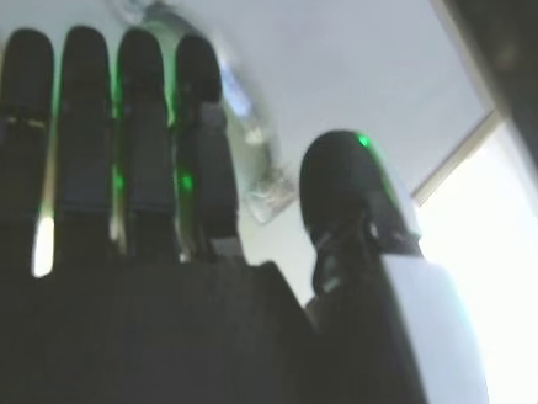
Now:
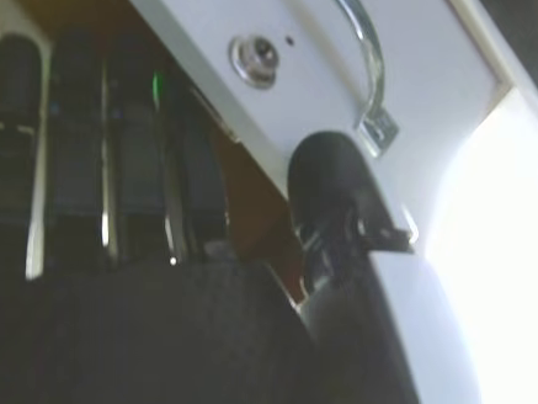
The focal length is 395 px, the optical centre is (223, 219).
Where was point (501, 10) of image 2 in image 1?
[480, 37]
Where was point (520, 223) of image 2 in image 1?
[487, 253]
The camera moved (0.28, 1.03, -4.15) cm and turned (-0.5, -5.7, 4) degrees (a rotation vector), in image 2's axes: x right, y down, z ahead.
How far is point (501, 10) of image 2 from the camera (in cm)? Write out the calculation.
Same point in image 1: (480, 37)
Lens distortion: too large to triangulate
Depth ≈ 60.8 cm
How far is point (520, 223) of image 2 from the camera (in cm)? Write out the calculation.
Same point in image 1: (487, 253)
Lens distortion: too large to triangulate
Depth ≈ 53.3 cm
